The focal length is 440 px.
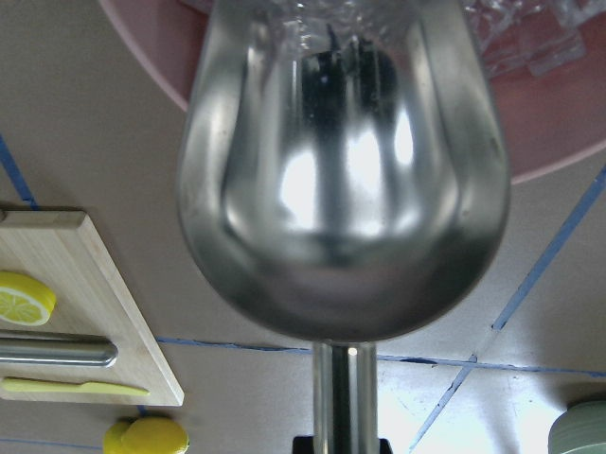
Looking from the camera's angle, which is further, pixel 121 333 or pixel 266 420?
pixel 266 420

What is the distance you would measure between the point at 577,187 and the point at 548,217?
0.029 m

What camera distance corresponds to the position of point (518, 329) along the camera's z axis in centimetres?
41.3

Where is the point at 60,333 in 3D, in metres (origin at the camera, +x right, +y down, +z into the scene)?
(-0.242, 0.107, 0.434)

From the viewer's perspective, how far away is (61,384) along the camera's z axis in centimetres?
52.0

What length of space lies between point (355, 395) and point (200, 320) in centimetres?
34.7

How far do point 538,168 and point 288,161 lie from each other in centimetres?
10.8

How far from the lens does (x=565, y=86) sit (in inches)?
6.53

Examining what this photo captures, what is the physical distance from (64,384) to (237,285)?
0.518 m

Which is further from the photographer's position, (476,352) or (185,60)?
(476,352)

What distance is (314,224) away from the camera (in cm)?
10.1

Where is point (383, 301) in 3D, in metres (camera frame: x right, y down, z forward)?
(0.019, 0.018, 0.105)

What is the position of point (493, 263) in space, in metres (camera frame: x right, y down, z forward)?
(0.150, 0.030, 0.346)

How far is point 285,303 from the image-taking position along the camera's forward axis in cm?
10.8

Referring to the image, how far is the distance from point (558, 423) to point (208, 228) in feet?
1.883

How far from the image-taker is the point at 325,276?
103 mm

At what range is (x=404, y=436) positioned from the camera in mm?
636

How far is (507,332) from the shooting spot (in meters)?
0.418

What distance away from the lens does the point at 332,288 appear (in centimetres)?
10.3

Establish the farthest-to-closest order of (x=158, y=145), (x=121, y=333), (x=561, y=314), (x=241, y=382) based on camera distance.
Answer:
(x=241, y=382) > (x=121, y=333) > (x=561, y=314) > (x=158, y=145)

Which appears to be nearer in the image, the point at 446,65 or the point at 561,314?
the point at 446,65

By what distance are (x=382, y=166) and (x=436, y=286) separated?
0.107 feet

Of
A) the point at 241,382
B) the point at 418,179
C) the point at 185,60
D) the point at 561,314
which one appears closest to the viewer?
the point at 418,179
